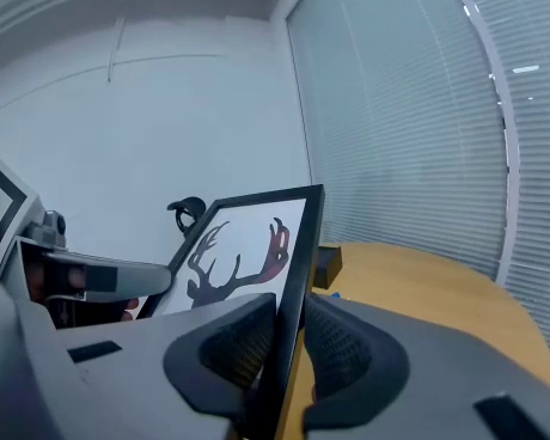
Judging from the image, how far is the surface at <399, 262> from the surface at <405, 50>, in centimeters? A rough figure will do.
I get 88 centimeters.
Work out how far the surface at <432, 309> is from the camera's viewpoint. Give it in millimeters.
It's roughly 358 millimeters from the lens.
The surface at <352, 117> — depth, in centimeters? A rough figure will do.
I'd say 82 centimeters.
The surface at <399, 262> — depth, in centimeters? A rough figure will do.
That's 62 centimeters.
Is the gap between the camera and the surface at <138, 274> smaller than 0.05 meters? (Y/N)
N.
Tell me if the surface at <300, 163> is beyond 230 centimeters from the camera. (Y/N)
N.
